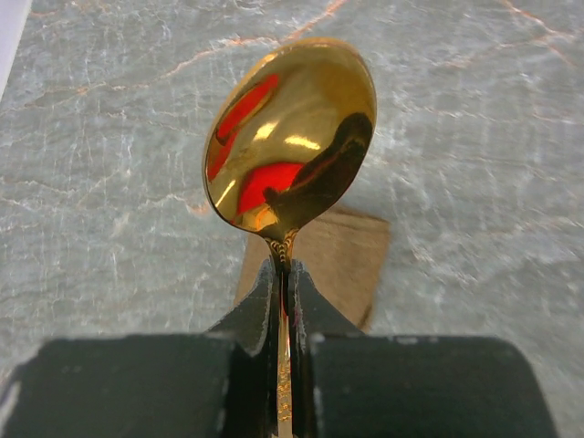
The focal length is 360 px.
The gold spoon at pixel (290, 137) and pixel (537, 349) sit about twenty-one centimetres from each other.
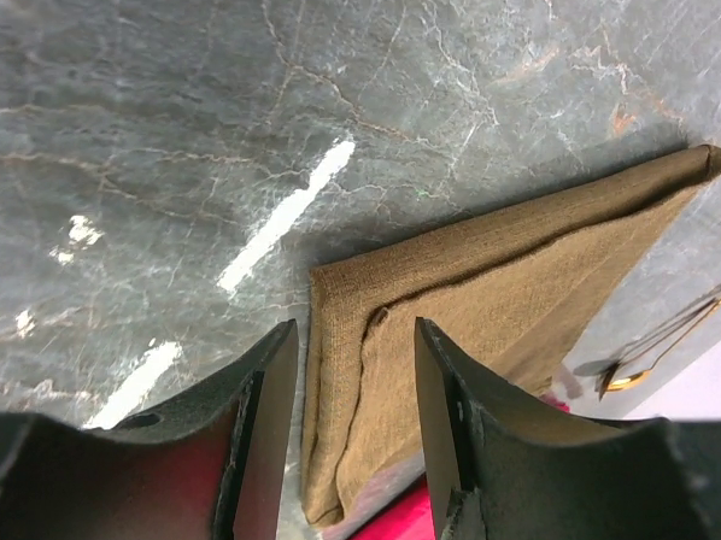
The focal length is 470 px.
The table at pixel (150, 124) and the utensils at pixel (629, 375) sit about sixty-two centimetres from each other.
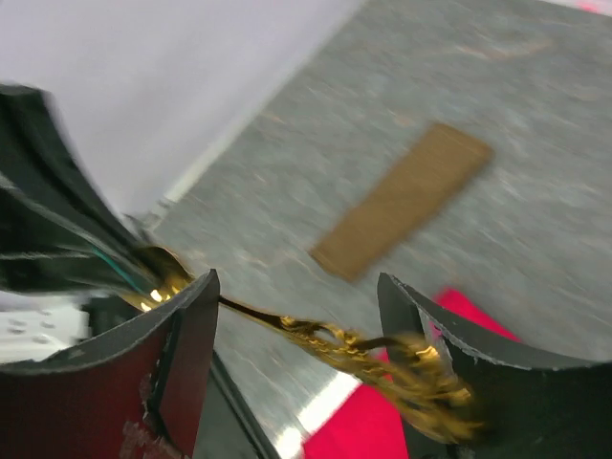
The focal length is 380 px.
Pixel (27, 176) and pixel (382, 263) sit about thirty-nine centimetres from each other.
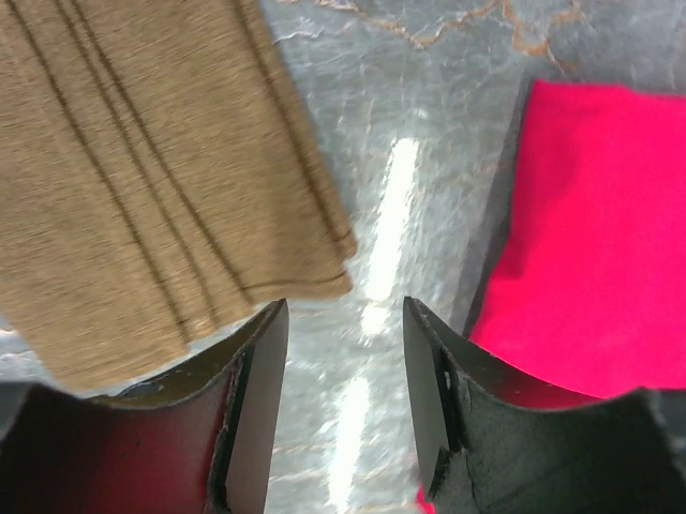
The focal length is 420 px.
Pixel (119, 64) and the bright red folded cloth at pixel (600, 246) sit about twenty-one centimetres from each other.
